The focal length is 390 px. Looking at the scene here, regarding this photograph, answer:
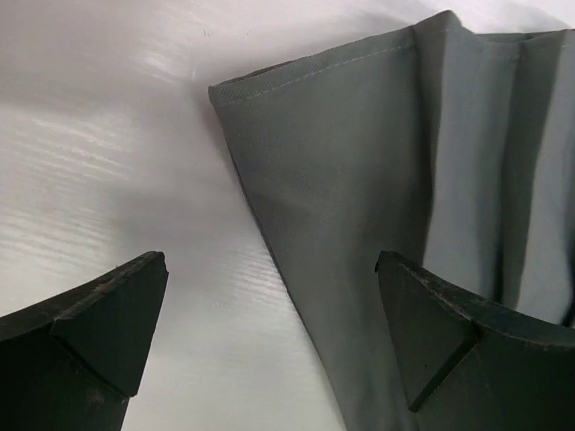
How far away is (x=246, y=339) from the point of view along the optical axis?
191 mm

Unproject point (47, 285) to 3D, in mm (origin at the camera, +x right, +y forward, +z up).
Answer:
(-102, 160, -30)

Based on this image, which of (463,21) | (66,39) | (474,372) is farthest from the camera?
(463,21)

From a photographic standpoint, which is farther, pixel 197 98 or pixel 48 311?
pixel 197 98

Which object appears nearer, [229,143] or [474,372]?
[474,372]

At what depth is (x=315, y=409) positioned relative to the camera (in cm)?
21.5

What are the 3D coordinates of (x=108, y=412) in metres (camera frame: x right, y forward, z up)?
(-0.047, 0.100, -0.052)

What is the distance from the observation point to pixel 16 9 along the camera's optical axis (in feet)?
0.438

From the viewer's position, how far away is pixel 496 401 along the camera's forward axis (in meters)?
0.066

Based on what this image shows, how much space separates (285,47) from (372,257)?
10.7cm

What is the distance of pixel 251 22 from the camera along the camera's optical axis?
154mm

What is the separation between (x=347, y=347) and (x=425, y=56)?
148 millimetres

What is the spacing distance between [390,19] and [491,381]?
0.152m

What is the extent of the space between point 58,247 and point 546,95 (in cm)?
22.9

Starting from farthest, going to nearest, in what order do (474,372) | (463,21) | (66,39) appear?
1. (463,21)
2. (66,39)
3. (474,372)

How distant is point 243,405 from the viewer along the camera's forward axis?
202mm

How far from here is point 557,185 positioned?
0.190m

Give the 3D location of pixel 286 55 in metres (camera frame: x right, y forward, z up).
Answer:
(-0.001, 0.160, 0.067)

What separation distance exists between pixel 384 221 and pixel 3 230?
0.166 metres

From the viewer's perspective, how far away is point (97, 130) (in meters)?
0.150

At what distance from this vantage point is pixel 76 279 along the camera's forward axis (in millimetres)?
163

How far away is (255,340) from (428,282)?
0.113 meters

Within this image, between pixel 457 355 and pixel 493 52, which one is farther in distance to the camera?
pixel 493 52
